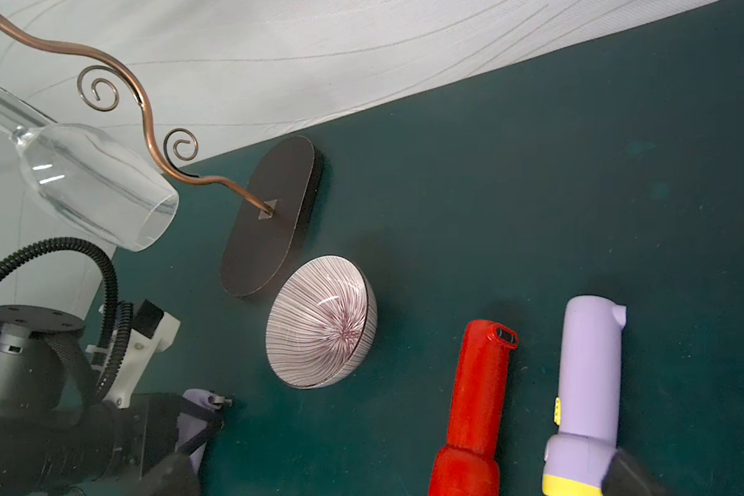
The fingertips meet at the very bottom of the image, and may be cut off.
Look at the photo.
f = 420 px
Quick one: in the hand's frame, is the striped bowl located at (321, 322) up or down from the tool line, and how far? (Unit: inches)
down 6.5 inches

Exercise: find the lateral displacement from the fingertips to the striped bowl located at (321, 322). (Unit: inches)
left 2.8 inches

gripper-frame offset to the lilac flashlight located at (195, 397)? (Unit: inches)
left 7.8 inches, down 8.9 inches, forward 9.5 inches

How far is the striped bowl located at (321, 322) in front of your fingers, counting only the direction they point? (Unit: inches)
10.9 inches

